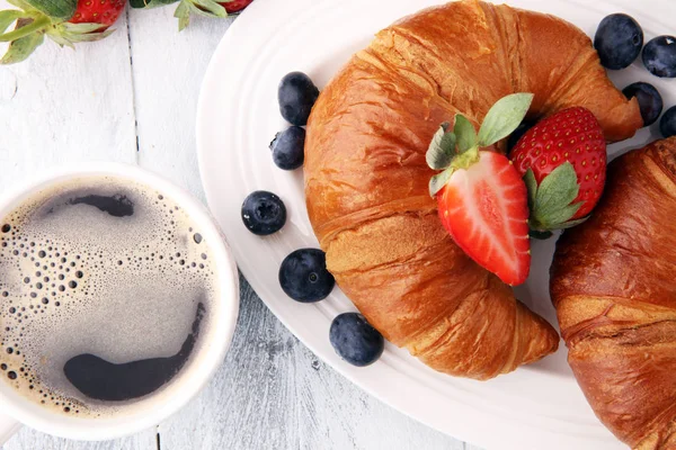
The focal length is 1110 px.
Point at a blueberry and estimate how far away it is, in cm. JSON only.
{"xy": [307, 276], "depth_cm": 35.9}
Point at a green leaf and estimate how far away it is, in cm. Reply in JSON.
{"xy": [504, 117], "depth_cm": 31.5}
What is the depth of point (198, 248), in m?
0.340
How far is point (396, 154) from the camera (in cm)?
33.1
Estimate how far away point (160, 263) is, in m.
0.340
